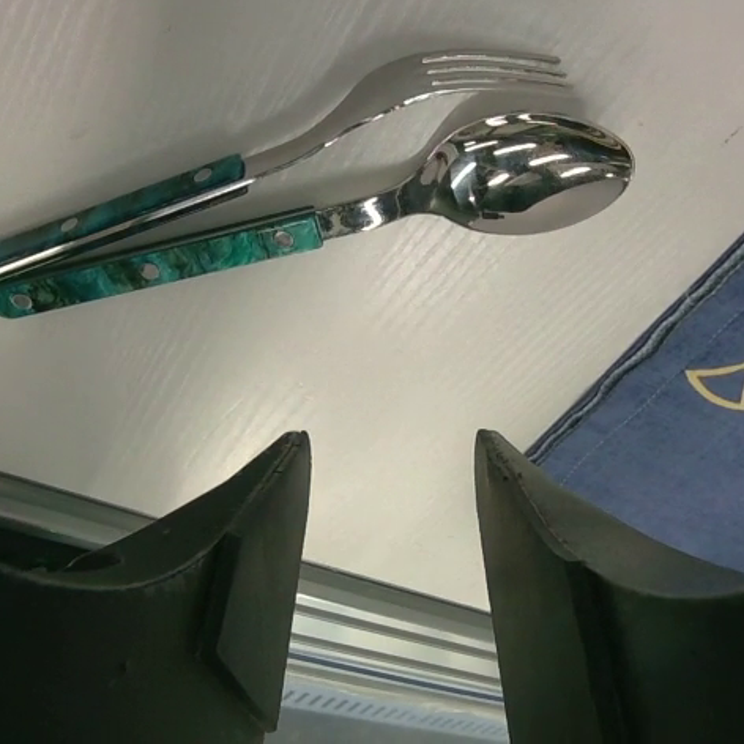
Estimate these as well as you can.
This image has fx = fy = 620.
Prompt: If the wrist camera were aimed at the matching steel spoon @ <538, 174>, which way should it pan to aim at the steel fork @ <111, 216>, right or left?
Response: left

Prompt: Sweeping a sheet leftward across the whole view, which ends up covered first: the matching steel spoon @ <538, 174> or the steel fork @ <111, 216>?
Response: the matching steel spoon

